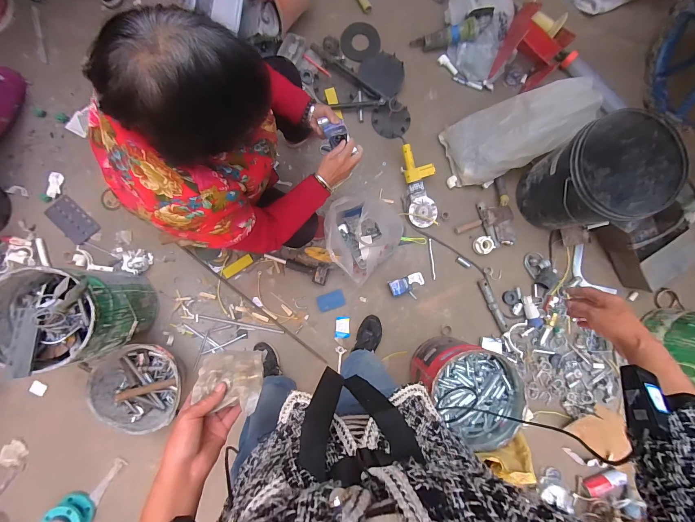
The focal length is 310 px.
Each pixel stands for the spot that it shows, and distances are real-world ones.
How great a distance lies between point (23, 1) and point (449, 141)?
1.735m

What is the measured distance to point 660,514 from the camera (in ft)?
0.906

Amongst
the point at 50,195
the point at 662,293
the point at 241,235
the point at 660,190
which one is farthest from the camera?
the point at 662,293

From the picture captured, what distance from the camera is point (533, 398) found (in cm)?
128.6

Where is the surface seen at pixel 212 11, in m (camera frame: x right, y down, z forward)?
(-0.492, -0.912, 1.151)

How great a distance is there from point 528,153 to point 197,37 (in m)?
1.241

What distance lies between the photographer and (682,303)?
1.406 metres

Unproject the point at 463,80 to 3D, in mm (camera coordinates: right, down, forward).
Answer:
(514, -798, 1397)

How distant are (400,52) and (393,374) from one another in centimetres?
134.6

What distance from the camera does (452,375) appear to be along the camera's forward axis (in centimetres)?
102.0

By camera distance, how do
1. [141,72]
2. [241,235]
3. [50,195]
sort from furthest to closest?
[50,195]
[241,235]
[141,72]

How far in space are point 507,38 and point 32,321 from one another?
2.020 meters

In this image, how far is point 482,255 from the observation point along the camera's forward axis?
51.30 inches

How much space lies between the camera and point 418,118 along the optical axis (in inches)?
53.15

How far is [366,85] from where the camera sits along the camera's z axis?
4.353 feet

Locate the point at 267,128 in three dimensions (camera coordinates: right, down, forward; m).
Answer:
(-0.169, -0.278, 0.663)

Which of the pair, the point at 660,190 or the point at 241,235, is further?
the point at 660,190

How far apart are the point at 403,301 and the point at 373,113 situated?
802 mm

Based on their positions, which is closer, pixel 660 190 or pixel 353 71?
pixel 660 190

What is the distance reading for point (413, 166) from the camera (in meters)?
1.265

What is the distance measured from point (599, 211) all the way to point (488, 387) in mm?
670

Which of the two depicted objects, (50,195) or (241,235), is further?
(50,195)

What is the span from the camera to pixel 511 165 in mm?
1267
